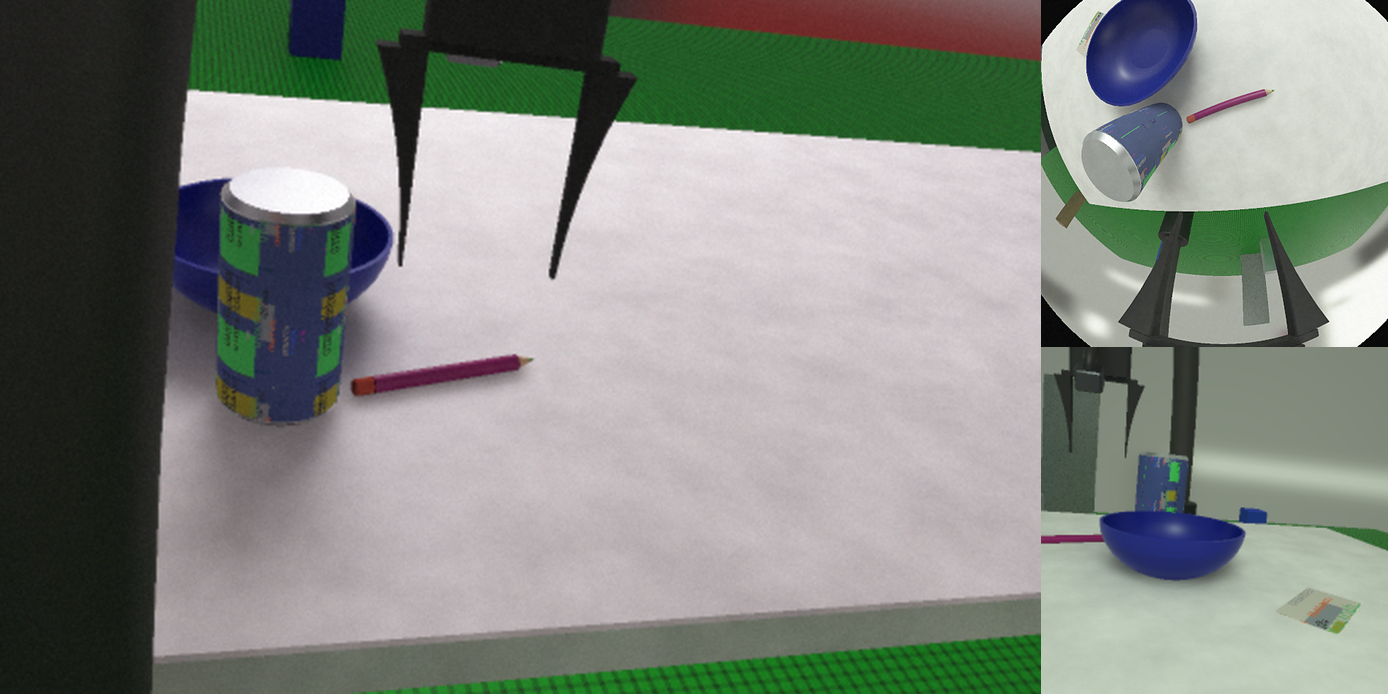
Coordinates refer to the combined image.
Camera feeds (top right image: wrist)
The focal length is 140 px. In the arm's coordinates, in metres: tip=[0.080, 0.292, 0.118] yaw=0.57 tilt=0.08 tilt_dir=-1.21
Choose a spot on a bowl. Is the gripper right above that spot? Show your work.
Bowl: at (1145, 52)
Where the gripper would land: (1224, 154)
Offset right in the image ≈ -0.105 m
Offset up in the image ≈ 0.160 m
Image right, in the arm's axes = (cos(yaw), sin(yaw)) = (cos(0.57), sin(0.57)) = (0.842, 0.540)
Image up, in the arm's axes = (-sin(yaw), cos(yaw)) = (-0.540, 0.842)
Move = offset right * image right + offset up * image up = -0.105 * (0.842, 0.540) + 0.160 * (-0.540, 0.842) = (-0.175, 0.078) m
Goal = tip + move = (0.080, 0.292) + (-0.175, 0.078) = (-0.095, 0.370) m
Length of the move = sqrt((-0.175)^2 + 0.078^2) = 0.192 m
Lined up (within 0.02 m)? 0.192 >= 0.02, so no
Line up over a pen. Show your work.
Pen: at (1228, 104)
Where the gripper would land: (1224, 154)
Offset right in the image ≈ 0.005 m
Offset up in the image ≈ 0.075 m
Image right, in the arm's axes = (cos(yaw), sin(yaw)) = (cos(0.57), sin(0.57)) = (0.842, 0.540)
Image up, in the arm's axes = (-sin(yaw), cos(yaw)) = (-0.540, 0.842)
Move = offset right * image right + offset up * image up = 0.005 * (0.842, 0.540) + 0.075 * (-0.540, 0.842) = (-0.036, 0.066) m
Goal = tip + move = (0.080, 0.292) + (-0.036, 0.066) = (0.044, 0.358) m
Length of the move = sqrt((-0.036)^2 + 0.066^2) = 0.075 m
Already lined up (within 0.02 m)? 0.075 >= 0.02, so no
